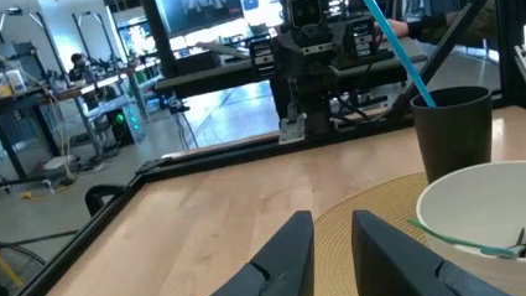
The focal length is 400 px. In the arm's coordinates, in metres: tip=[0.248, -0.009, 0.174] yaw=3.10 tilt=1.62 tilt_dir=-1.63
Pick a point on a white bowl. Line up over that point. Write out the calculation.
White bowl: at (495, 198)
Going straight down, the gripper lands: below the picture
Gap right in the picture ≈ 0.152 m
Gap up in the picture ≈ 0.242 m
Picture right, in the arm's axes = (cos(yaw), sin(yaw)) = (cos(3.10), sin(3.10)) = (-0.999, 0.042)
Picture up, in the arm's axes = (-sin(yaw), cos(yaw)) = (-0.042, -0.999)
Move = gap right × picture right + gap up × picture up = 0.152 × (-0.999, 0.042) + 0.242 × (-0.042, -0.999) = (-0.162, -0.235) m
New position = tip + move = (0.248, -0.009) + (-0.162, -0.235) = (0.086, -0.244) m
Length of the move = √((-0.162)² + (-0.235)²) = 0.285 m
Already lined up (within 0.02 m)? 0.285 ≥ 0.02, so no
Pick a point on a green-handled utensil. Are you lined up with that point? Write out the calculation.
Green-handled utensil: at (504, 253)
Going straight down, the gripper lands: below the picture
Gap right in the picture ≈ 0.107 m
Gap up in the picture ≈ 0.135 m
Picture right, in the arm's axes = (cos(yaw), sin(yaw)) = (cos(3.10), sin(3.10)) = (-0.999, 0.042)
Picture up, in the arm's axes = (-sin(yaw), cos(yaw)) = (-0.042, -0.999)
Move = gap right × picture right + gap up × picture up = 0.107 × (-0.999, 0.042) + 0.135 × (-0.042, -0.999) = (-0.113, -0.130) m
New position = tip + move = (0.248, -0.009) + (-0.113, -0.130) = (0.135, -0.139) m
Length of the move = √((-0.113)² + (-0.130)²) = 0.172 m
Lined up (within 0.02 m)? 0.172 ≥ 0.02, so no
